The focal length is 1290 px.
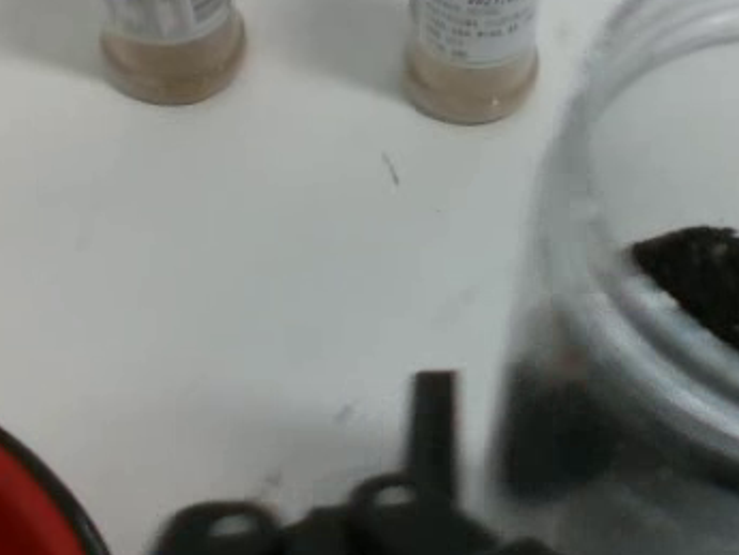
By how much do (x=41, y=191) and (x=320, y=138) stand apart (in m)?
0.072

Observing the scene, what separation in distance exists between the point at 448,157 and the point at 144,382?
99 mm

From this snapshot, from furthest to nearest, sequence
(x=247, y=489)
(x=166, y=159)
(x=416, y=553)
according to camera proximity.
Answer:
1. (x=166, y=159)
2. (x=247, y=489)
3. (x=416, y=553)

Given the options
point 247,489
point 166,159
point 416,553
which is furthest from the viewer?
point 166,159

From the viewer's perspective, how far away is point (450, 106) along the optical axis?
345 millimetres

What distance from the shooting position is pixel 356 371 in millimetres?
312

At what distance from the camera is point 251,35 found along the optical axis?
1.200 ft

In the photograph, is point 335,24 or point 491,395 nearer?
point 491,395

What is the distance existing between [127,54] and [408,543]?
23.5 centimetres

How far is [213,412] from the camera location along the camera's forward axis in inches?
12.09

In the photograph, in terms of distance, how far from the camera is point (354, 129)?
13.74 inches

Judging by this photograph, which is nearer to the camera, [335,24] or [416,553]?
[416,553]

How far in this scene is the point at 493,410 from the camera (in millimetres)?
307

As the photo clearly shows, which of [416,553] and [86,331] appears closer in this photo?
[416,553]

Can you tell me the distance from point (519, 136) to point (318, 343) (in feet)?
0.270

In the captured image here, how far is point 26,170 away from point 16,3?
0.057 meters

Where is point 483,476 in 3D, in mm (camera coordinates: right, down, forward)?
(26, 46, 297)

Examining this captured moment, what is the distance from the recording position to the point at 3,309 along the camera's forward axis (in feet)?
1.055

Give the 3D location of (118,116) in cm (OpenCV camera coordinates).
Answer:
(-6.6, -4.3, 35.1)

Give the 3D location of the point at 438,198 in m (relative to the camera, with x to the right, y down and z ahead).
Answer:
(0.018, -0.021, 0.338)

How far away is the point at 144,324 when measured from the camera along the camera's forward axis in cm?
31.9

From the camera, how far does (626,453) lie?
140mm

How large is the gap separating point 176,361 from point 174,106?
0.077 metres
